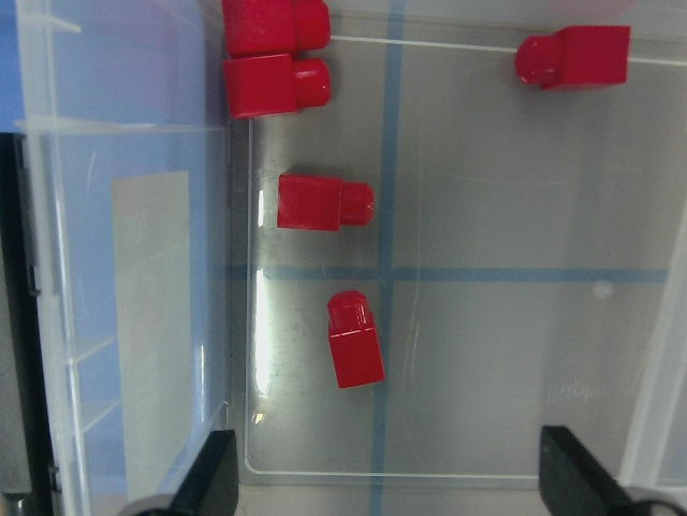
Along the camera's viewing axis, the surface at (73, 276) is 162mm out.
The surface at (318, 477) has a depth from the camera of 373mm.
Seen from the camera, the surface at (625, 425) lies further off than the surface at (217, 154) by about 78mm.
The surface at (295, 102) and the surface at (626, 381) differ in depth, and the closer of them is the surface at (295, 102).
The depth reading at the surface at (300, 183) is 287mm.
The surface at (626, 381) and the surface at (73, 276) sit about 369mm from each other.
